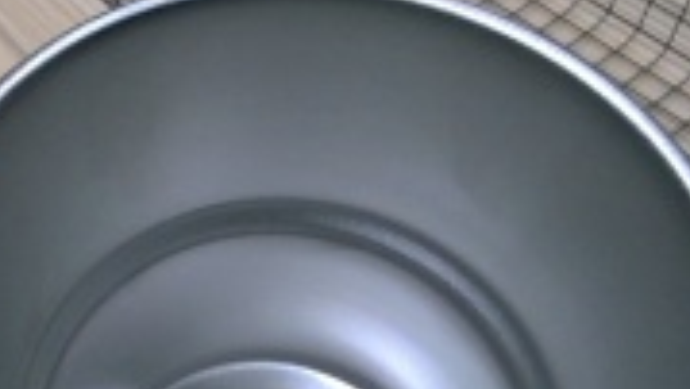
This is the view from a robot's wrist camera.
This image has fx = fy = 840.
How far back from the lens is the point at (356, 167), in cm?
10.3 centimetres
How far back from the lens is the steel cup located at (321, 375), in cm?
12.8 centimetres
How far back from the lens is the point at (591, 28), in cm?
35.7 centimetres
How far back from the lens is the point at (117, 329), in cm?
11.0 centimetres
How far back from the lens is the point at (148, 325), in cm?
11.4 centimetres
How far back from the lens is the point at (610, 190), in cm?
8.9 centimetres
